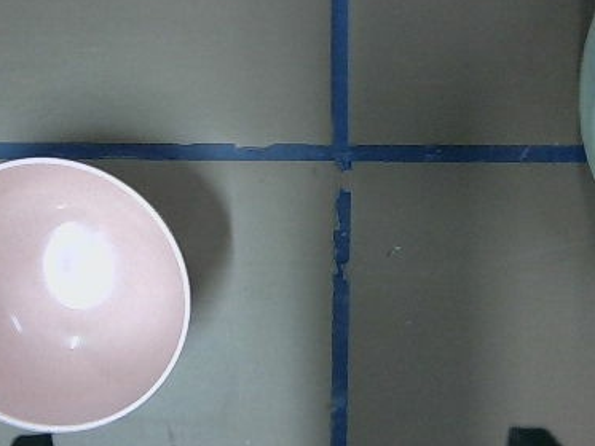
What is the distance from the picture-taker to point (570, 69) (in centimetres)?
44.8

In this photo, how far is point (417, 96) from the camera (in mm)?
450

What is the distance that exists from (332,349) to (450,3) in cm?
22.4

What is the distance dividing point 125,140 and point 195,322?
4.91 inches

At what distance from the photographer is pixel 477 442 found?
19.48 inches

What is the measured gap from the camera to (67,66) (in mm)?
443

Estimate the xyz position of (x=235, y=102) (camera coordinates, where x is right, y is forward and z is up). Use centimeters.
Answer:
(-3.8, 44.8, 7.4)

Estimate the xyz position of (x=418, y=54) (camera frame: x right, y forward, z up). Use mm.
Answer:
(72, 445, 100)

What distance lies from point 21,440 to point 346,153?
0.34 meters

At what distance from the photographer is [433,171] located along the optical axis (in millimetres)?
459

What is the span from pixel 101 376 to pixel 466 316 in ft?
0.74

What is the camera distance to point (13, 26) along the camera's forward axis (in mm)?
438

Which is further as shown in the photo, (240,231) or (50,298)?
(240,231)

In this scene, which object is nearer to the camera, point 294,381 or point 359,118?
point 359,118

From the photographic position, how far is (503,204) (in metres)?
0.46

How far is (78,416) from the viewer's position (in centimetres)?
39.2

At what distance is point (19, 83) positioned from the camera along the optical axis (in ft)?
1.46

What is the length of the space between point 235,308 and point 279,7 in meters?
0.19

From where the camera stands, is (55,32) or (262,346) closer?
(55,32)

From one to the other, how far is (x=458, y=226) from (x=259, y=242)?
122 mm

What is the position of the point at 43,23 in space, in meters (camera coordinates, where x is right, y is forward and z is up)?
(-0.156, 0.438, 0.123)
